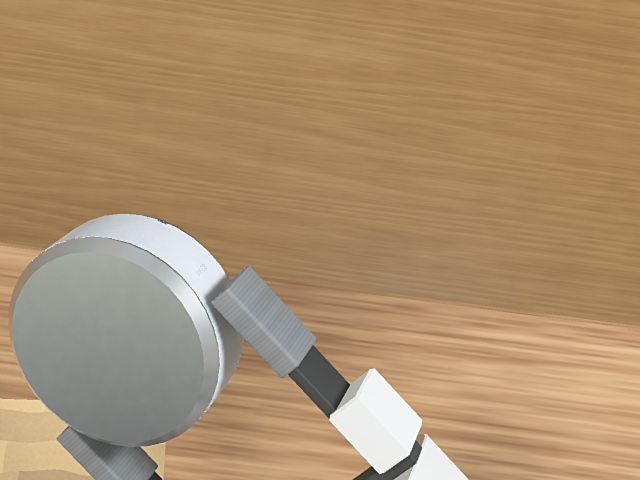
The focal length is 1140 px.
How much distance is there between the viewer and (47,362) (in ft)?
1.405

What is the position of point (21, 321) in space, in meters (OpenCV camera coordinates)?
(-0.111, 0.030, 0.425)

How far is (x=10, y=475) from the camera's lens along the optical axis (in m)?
0.524

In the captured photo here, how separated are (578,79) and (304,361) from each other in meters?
1.198

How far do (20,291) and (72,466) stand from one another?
0.136 m

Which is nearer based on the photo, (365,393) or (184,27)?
(365,393)

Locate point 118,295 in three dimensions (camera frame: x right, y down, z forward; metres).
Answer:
(-0.072, 0.020, 0.409)

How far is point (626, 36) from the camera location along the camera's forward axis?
1542mm

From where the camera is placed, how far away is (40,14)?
4.946 ft

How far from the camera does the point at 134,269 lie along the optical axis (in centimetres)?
40.3

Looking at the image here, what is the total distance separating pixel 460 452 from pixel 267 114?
1.011 metres

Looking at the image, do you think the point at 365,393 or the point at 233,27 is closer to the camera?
the point at 365,393

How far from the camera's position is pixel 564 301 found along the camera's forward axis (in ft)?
4.871

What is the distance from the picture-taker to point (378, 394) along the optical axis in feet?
1.359

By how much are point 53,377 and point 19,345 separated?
0.017 m

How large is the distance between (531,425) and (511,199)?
984 millimetres

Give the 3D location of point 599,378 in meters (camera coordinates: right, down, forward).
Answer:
(0.133, 0.066, 0.544)

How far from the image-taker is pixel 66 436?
17.52 inches

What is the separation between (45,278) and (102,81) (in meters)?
1.121

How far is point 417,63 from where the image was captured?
1522 millimetres
